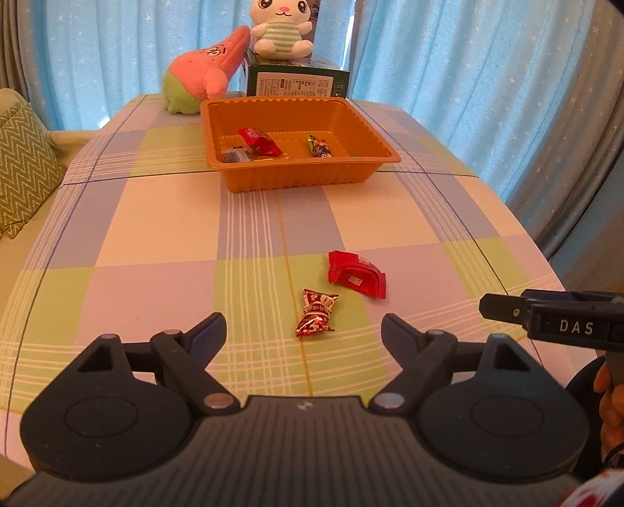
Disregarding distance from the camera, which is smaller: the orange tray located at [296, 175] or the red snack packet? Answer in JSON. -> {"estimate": "red snack packet"}
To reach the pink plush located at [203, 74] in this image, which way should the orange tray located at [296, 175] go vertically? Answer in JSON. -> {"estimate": "up"}
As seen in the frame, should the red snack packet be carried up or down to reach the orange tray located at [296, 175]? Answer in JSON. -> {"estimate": "up"}
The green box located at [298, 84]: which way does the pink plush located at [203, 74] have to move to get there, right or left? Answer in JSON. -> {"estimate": "right"}
